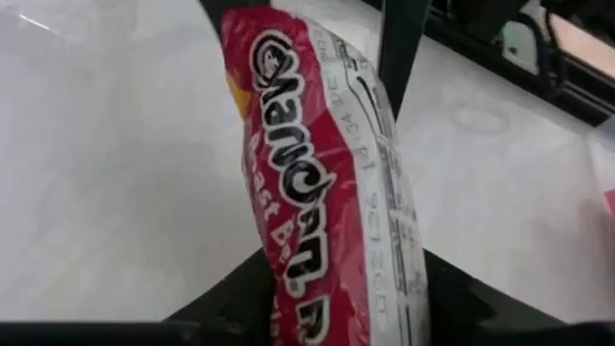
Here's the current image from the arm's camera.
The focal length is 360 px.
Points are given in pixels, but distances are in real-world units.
Work out how far the spot at column 259, row 36 is from the spot at column 334, row 64.
Answer: 19mm or so.
Depth of the spot at column 516, row 25 from the viewer?
Answer: Approximately 361mm.
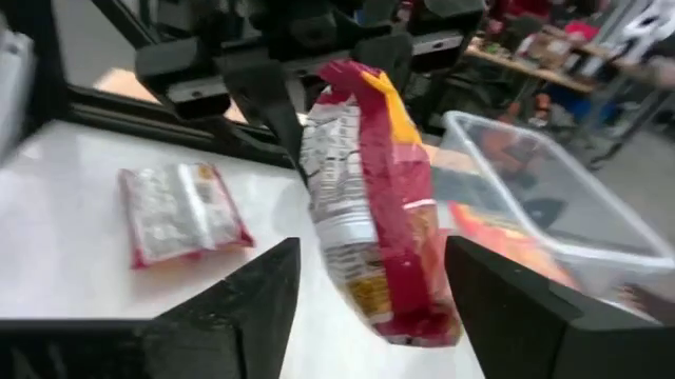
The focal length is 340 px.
Work out how far the spot at column 434, row 98 is from the spot at column 310, row 223.
Answer: 2537mm or so.
Depth of the spot at column 521, row 25 from the viewer?
Answer: Approximately 3089mm.
